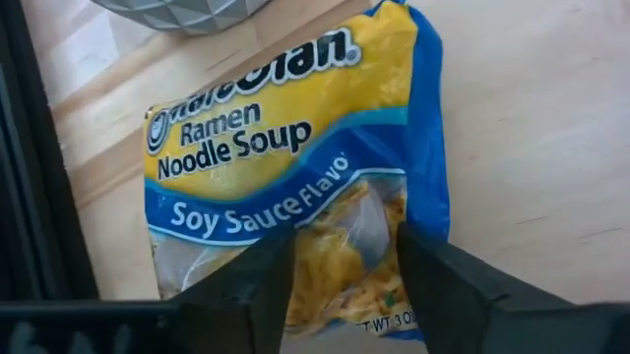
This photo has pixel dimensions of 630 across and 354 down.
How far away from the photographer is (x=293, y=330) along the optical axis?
10.4 cm

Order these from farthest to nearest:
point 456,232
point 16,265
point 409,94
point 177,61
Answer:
point 16,265 > point 177,61 > point 456,232 > point 409,94

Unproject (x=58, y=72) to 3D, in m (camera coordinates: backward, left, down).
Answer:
(-0.195, 0.160, -0.067)

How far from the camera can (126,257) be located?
0.18 meters

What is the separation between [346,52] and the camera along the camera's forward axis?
0.293ft

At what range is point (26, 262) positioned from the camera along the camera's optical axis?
18.2cm

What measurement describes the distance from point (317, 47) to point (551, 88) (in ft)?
0.28

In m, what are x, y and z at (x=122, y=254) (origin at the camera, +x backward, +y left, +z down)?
(-0.177, 0.109, 0.042)

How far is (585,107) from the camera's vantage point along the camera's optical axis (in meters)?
0.11

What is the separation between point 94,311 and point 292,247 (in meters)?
0.06

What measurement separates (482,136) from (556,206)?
35 millimetres

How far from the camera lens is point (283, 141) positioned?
0.318 feet

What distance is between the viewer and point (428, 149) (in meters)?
0.10

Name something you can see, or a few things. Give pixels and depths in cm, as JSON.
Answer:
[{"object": "blue-and-yellow soy sauce packet", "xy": [296, 187], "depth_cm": 9.8}]

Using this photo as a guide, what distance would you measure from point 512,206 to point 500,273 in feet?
0.18

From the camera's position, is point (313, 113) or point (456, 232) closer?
point (313, 113)

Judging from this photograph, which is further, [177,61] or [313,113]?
[177,61]

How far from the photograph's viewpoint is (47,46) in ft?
0.65
